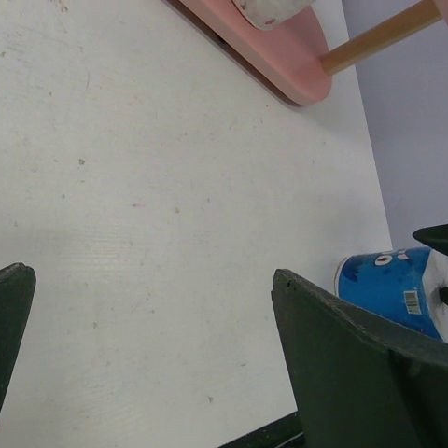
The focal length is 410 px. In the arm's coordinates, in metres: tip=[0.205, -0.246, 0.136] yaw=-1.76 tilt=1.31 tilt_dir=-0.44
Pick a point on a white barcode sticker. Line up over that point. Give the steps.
White barcode sticker: pixel (410, 294)
Where the gripper would land: (13, 306)
Gap right in the image ≈ 0.388 m
Gap up in the image ≈ 0.043 m
Image right, in the arm's axes = (cos(yaw), sin(yaw)) = (cos(-1.76), sin(-1.76)) = (-0.188, -0.982)
Image up, in the arm's axes = (-sin(yaw), cos(yaw)) = (0.982, -0.188)
Move = gap right × image right + gap up × image up = 0.388 × (-0.188, -0.982) + 0.043 × (0.982, -0.188) = (-0.031, -0.389) m
New position = tip + move = (0.205, -0.246) + (-0.031, -0.389) = (0.174, -0.635) m
Length of the move = √((-0.031)² + (-0.389)²) = 0.390 m
Already lined up (within 0.02 m)? 0.390 ≥ 0.02, so no
